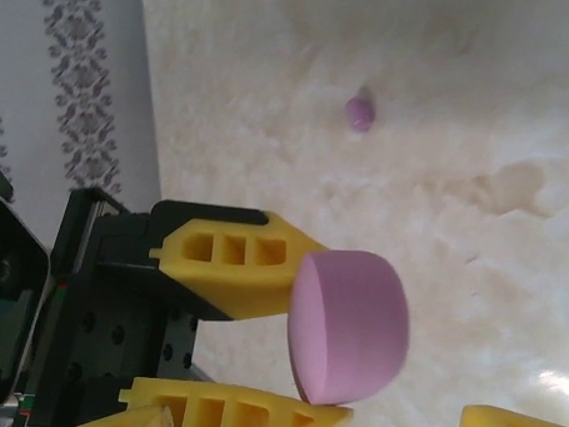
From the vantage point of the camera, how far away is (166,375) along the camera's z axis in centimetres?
18.9

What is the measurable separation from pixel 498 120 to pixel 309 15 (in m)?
0.176

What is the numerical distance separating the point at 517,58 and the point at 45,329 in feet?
0.754

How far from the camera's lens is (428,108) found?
11.08 inches

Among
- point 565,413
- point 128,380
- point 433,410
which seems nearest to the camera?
point 128,380

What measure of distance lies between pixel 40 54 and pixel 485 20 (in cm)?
57.8

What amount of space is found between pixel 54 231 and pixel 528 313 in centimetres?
61.2

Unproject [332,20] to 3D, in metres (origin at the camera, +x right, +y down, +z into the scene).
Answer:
(0.033, -0.131, 0.342)

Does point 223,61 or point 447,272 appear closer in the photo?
point 447,272

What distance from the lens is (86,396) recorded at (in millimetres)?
145

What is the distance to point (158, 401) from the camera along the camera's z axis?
0.461ft

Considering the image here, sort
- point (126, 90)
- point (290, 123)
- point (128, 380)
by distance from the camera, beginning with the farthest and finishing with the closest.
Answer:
1. point (126, 90)
2. point (290, 123)
3. point (128, 380)

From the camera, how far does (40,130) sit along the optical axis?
0.654m

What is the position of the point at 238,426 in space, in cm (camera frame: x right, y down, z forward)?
(-1.3, 6.1, 13.9)

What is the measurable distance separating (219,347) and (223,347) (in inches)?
0.50

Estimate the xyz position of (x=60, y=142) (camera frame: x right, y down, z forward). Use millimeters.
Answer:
(-293, -93, 668)

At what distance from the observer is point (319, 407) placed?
5.46 inches

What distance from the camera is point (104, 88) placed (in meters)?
0.689

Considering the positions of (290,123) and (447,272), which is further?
(290,123)

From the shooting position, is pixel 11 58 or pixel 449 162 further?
pixel 11 58

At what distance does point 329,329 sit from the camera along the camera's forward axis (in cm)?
12.3

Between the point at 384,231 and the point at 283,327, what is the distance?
0.174 metres

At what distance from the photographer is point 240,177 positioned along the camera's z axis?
1.582 ft
